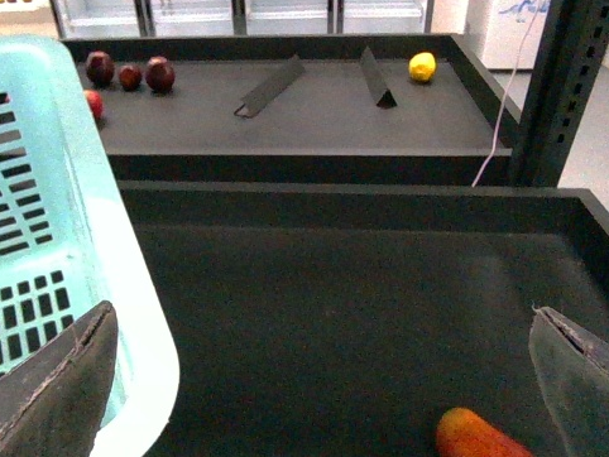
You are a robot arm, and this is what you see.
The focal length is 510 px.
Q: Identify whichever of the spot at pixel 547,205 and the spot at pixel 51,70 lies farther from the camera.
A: the spot at pixel 547,205
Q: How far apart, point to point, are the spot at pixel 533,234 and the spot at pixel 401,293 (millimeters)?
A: about 260 mm
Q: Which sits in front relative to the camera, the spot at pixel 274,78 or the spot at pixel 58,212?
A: the spot at pixel 58,212
